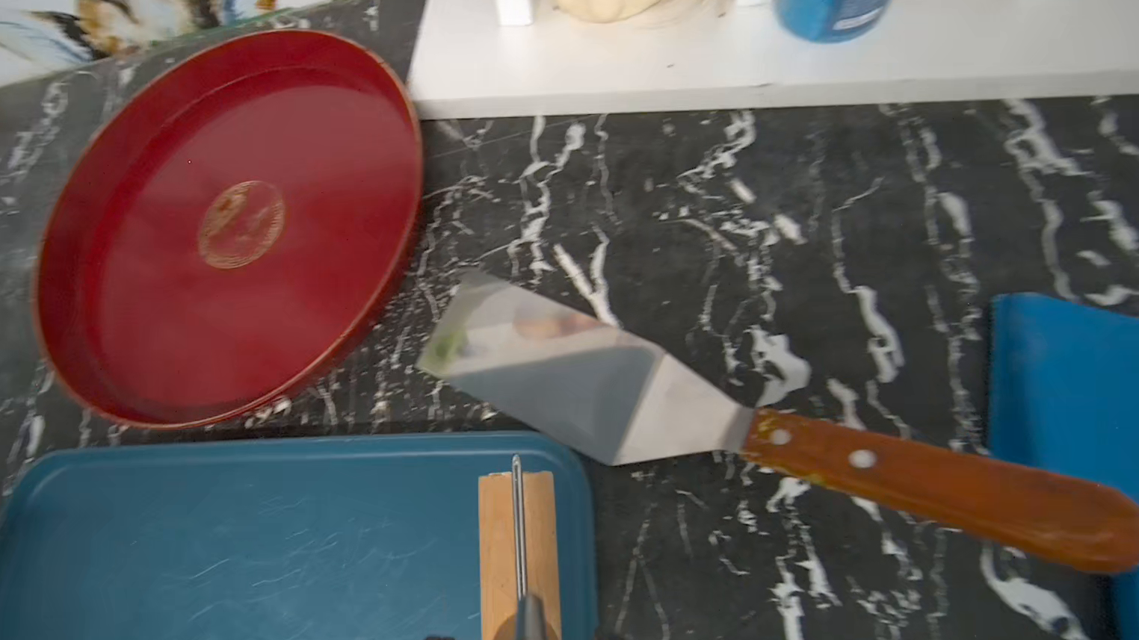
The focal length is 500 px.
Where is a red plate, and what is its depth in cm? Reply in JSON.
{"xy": [229, 238], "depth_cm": 37.7}
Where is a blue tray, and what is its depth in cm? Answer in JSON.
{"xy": [273, 564], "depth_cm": 29.0}
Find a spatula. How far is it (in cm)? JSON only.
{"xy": [572, 375], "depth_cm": 29.4}
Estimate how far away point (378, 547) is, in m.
0.280
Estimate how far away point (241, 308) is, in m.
0.356
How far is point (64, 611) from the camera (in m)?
0.310
